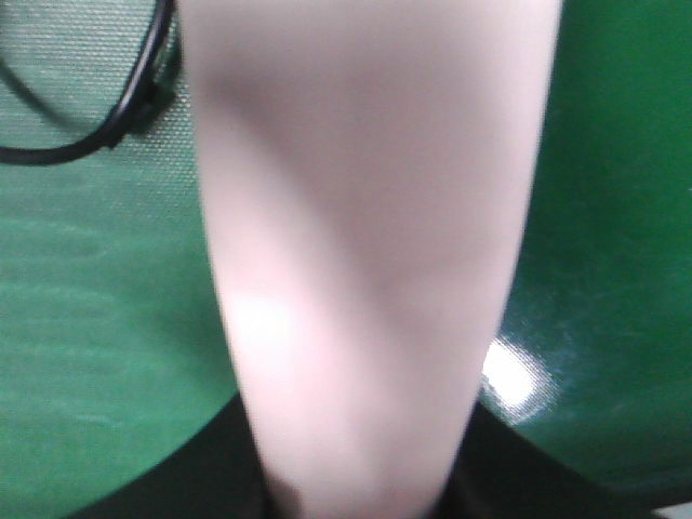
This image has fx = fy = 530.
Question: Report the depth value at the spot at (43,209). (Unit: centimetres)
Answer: 14.6 centimetres.

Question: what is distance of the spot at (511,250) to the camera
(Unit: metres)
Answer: 0.077 metres.

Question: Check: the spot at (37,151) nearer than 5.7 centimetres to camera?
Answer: No.

